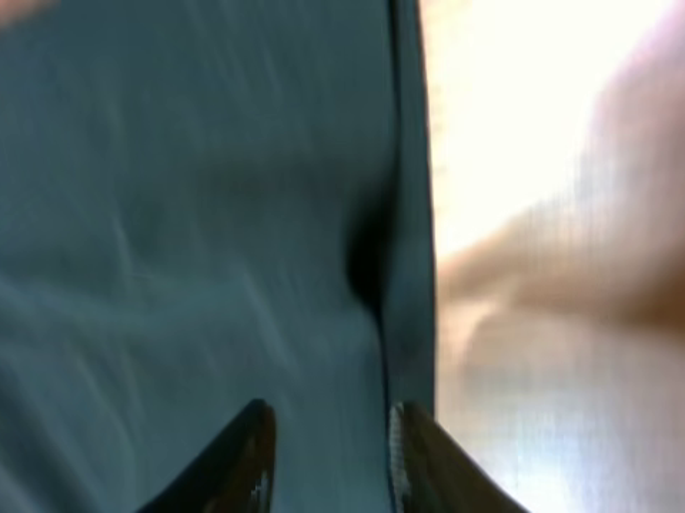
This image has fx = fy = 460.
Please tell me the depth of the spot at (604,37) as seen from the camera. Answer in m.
Roughly 0.087 m from the viewpoint.
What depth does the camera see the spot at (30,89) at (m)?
Its depth is about 0.181 m.
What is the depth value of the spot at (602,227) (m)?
Maybe 0.095 m.
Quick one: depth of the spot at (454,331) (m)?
About 0.119 m from the camera.
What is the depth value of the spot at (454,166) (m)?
I'd estimate 0.108 m.
